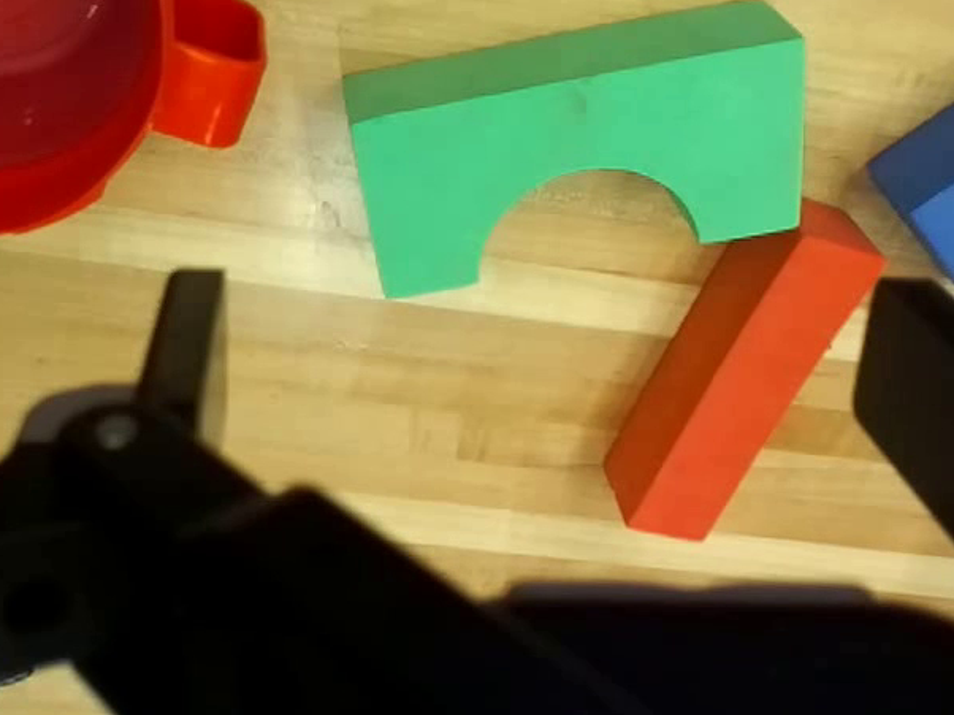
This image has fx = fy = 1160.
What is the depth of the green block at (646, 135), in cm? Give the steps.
Physical size: about 15.2 cm
Edges: (361, 185), (803, 108)
Apparent size = sqrt((803 - 361)^2 + (185 - 108)^2) = 449 px
Distance from the camera = focal length * physical size / apparent size = 1160 * 15.2 / 449 = 39.3 cm
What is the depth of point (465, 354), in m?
0.483
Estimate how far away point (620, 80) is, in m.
0.385
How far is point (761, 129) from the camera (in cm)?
39.7
